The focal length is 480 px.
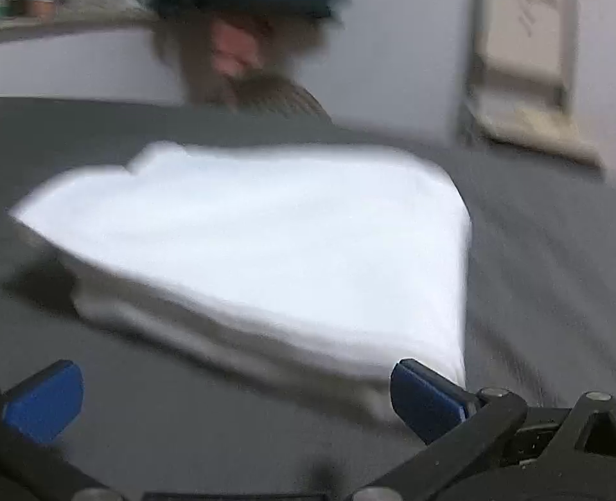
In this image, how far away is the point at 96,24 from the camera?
102.8 centimetres

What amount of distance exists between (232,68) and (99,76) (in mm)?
424

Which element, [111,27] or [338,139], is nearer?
[338,139]

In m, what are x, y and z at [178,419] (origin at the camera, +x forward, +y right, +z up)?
(0.184, -0.052, -0.070)

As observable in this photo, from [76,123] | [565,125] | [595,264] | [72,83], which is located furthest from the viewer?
[565,125]

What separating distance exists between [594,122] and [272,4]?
1.19m

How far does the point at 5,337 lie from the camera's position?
0.20 m

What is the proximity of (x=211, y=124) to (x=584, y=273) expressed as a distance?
467 millimetres

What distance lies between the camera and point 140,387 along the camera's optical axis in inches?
7.67

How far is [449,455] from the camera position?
71mm

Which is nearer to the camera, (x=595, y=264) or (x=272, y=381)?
(x=272, y=381)

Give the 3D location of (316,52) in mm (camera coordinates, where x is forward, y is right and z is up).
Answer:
(1609, 48, 704)

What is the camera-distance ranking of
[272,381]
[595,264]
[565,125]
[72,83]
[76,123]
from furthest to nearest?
[565,125] > [72,83] > [76,123] > [595,264] > [272,381]

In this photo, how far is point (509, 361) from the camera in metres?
0.24

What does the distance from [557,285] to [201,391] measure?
10.62 inches

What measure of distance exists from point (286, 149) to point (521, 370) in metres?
0.37

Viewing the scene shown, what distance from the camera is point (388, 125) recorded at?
66.30 inches

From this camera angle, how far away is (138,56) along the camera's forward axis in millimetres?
1282

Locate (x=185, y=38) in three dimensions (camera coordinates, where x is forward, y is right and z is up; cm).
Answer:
(147.5, -39.9, 72.5)

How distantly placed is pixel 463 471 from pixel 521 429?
0.02 m

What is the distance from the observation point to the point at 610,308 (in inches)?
12.09

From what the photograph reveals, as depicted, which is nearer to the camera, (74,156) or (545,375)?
(545,375)

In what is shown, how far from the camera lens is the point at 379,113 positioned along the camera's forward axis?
5.482 ft
